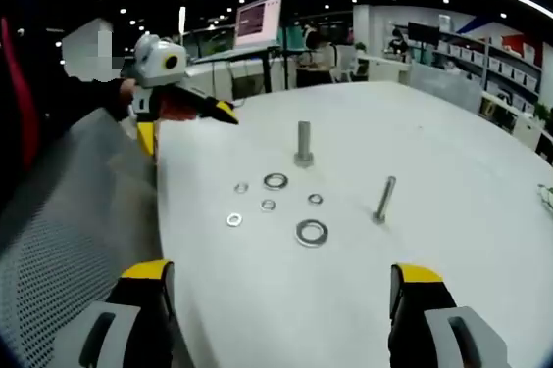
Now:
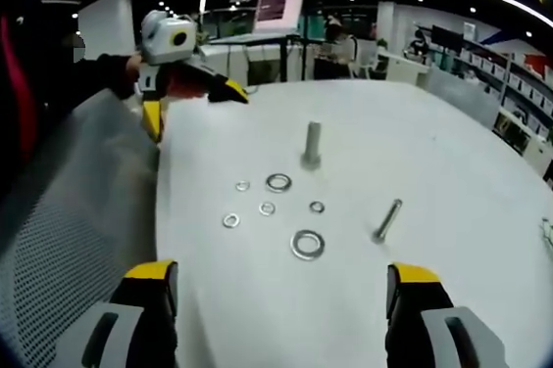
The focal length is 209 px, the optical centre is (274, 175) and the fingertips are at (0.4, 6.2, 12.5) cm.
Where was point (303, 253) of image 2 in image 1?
[307, 241]
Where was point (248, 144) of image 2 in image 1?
[242, 151]
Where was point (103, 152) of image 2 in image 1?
[101, 167]
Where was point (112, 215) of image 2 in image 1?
[113, 224]
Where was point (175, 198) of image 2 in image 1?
[174, 205]
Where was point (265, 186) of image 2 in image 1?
[263, 186]
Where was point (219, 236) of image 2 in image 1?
[222, 235]
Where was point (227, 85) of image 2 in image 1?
[218, 107]
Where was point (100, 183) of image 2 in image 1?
[101, 195]
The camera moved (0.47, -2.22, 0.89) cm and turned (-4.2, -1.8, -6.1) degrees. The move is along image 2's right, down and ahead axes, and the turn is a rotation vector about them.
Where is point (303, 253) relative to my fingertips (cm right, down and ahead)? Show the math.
Same point in image 1: (307, 241)
Lens distortion: small
With the camera's turn undone = (307, 241) rotated by (4.2, 1.8, 6.1) degrees = (307, 228)
Shift in y = 228 - 253 = -25 px
Pixels from centre = 228 - 175 = 53 px
Depth = (focal length * move down - pixels from centre * move ahead) / shift = (209 * (-2.22) - 53 * 0.89) / (-25) = (-463.98 - 47.17) / (-25) = -511.15 / (-25) = 20.4 cm
Right of the camera: about 3.0 cm
Down from the camera: about 8.1 cm
From the fingertips = (right, down, depth) - fingertips = (3.0, 8.1, 20.4) - (0.4, 6.2, 12.5) = (2.6, 1.9, 7.9) cm
Would closing now pinch that exact spot? no
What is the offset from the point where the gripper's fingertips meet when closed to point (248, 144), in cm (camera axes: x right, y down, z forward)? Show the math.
Same point in image 1: (242, 151)
Lens distortion: too large to triangulate
Depth by eye: about 35.9 cm
Right of the camera: about -4.5 cm
Down from the camera: about -5.5 cm
From the fingertips = (right, down, depth) - fingertips = (-4.5, -5.5, 35.9) - (0.4, 6.2, 12.5) = (-4.9, -11.7, 23.4) cm
Would closing now pinch that exact spot? no
